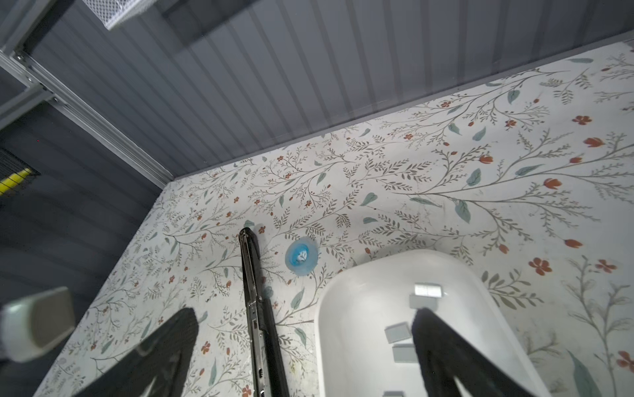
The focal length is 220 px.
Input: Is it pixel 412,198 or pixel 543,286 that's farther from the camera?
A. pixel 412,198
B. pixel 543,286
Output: A.
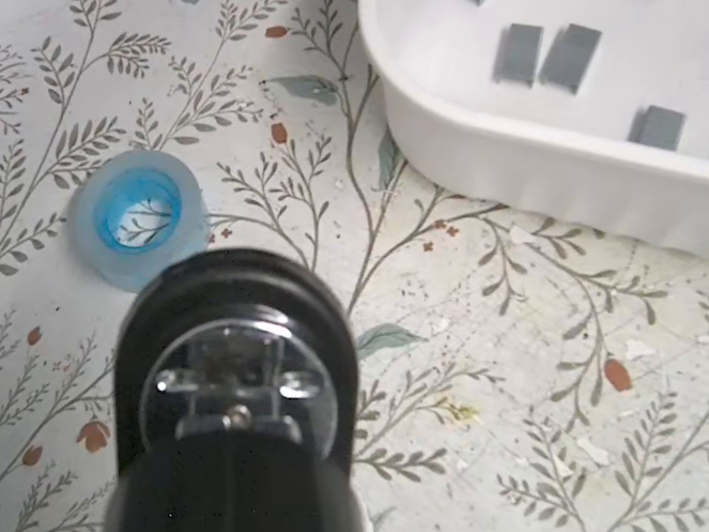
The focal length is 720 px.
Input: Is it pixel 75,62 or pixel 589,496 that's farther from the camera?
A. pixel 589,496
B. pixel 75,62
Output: B.
